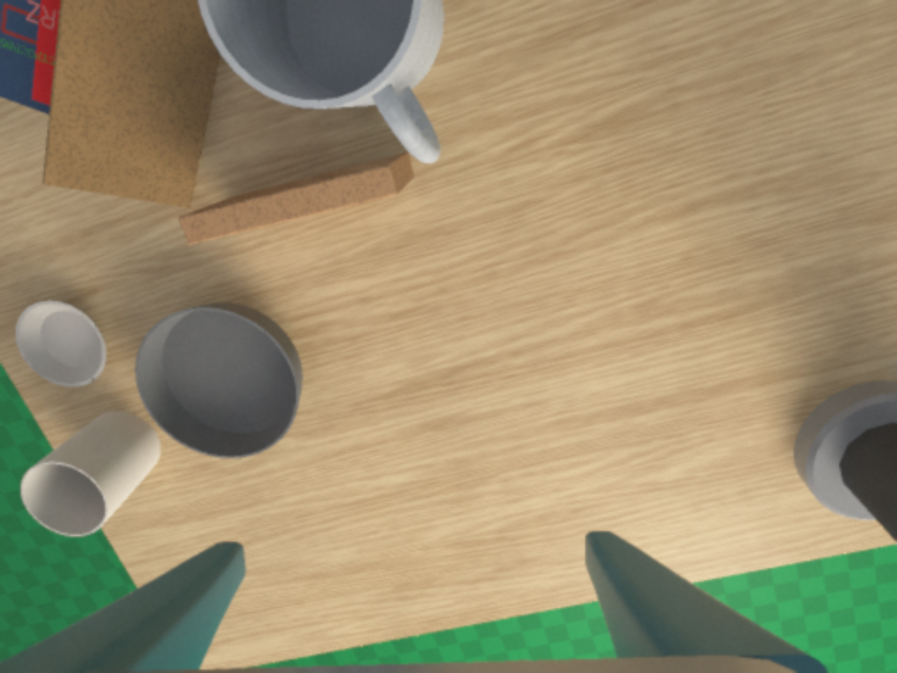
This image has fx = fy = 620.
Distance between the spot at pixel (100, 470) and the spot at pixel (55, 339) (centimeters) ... 9.7cm
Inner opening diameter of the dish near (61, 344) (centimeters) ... 5.4cm
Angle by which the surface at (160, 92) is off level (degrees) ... 39°
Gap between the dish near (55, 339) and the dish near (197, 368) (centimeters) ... 2.7cm
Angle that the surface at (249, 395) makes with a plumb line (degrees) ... 90°
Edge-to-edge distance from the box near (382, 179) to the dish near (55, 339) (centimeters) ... 11.6cm
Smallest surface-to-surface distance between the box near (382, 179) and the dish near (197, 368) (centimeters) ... 4.9cm
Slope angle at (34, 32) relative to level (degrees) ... 0°
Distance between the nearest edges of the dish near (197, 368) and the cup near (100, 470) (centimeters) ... 2.5cm
